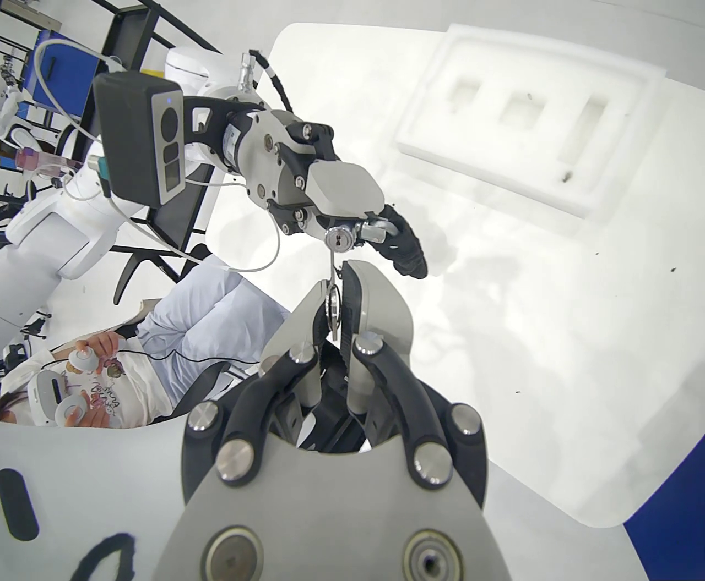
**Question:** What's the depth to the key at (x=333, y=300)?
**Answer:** 11.3 centimetres

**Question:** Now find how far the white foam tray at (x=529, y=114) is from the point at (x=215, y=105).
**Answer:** 40.8 centimetres

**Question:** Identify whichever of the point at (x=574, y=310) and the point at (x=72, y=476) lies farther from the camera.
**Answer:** the point at (x=574, y=310)

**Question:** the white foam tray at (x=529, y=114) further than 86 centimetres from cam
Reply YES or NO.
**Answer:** NO

